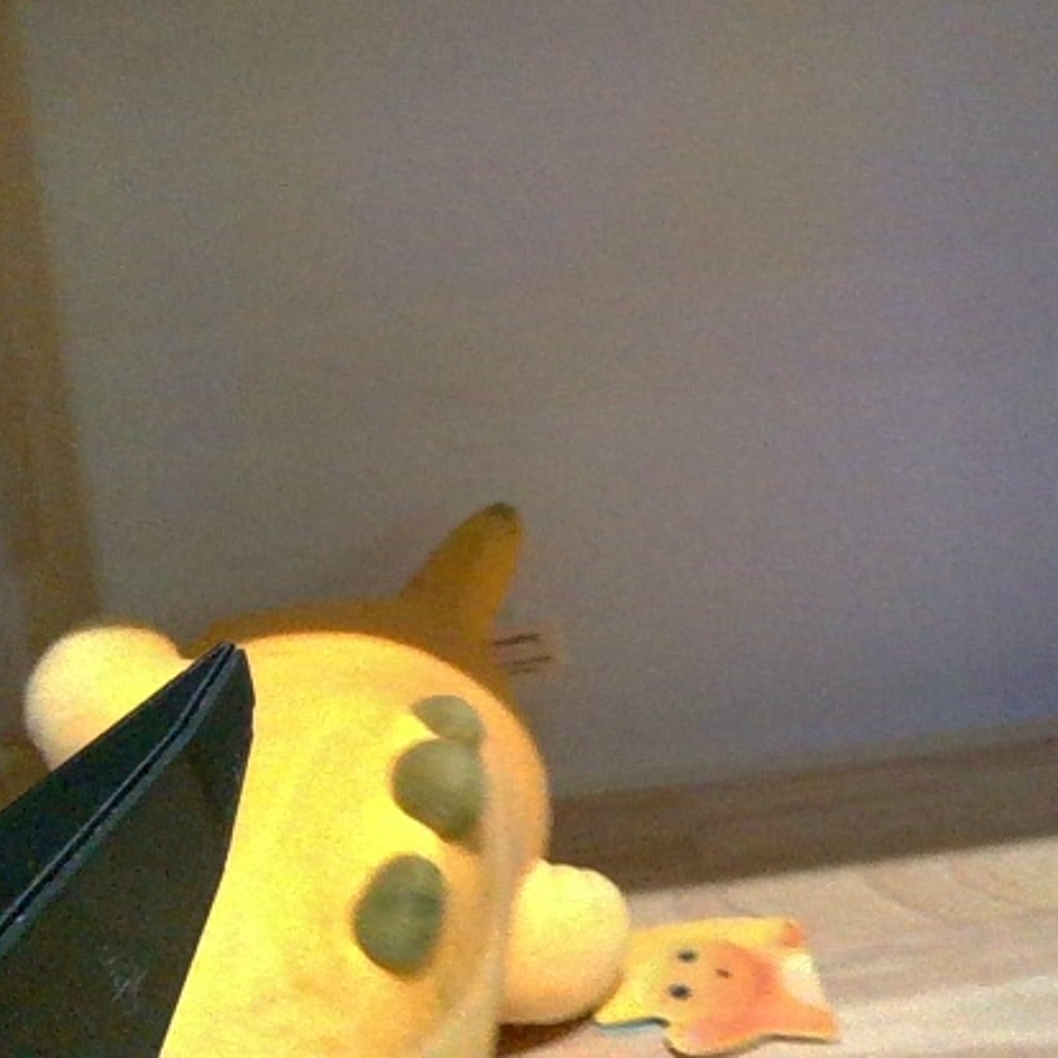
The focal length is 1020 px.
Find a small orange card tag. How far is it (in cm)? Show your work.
Position in the image: (729, 990)
Edge pixels: (607, 1000), (820, 974)
Size in pixels = sqrt((820 - 607)^2 + (1000 - 974)^2) = 215 px
Real size: about 7.1 cm
Distance from the camera = focal length * real size / size in pixels = 1020 * 7.1 / 215 = 33.7 cm
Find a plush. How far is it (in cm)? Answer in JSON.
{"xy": [361, 857], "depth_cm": 21.0}
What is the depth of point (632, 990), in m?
0.33
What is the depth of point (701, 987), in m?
0.33
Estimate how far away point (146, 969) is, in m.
0.08
